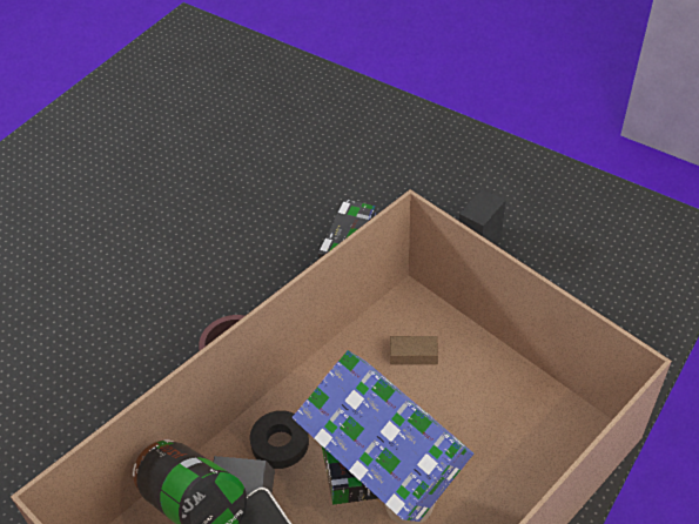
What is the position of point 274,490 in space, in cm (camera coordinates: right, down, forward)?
(-9.0, 27.6, 117.3)

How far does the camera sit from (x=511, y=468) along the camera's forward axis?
1180 mm

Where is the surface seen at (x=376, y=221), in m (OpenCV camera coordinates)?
(0.035, -0.052, 1.234)

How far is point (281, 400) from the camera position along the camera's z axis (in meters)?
1.257

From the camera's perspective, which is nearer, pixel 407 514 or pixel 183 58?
pixel 407 514

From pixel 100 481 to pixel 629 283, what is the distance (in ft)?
2.500

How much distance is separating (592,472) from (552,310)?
0.206 meters

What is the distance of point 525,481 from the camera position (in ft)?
3.832

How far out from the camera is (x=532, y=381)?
49.67 inches

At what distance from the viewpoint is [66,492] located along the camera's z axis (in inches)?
41.55

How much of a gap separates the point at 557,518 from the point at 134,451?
48.2 cm

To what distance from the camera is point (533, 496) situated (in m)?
1.154

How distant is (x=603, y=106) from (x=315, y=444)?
1.901 meters

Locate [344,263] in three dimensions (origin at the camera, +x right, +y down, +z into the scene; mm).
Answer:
(-6, 2, 1233)

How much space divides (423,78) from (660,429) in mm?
1314

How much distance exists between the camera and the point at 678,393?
2152 mm

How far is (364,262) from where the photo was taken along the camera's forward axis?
1.270 m

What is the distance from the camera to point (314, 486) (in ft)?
3.852

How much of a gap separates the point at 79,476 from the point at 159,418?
0.347 ft
